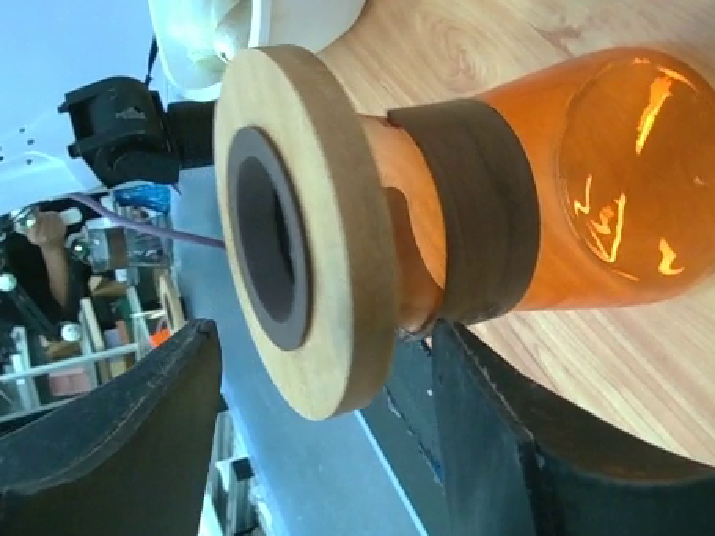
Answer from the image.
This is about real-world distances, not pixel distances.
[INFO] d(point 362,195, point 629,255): 0.10 m.
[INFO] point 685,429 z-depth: 0.25 m.
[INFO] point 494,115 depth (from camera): 0.19 m.
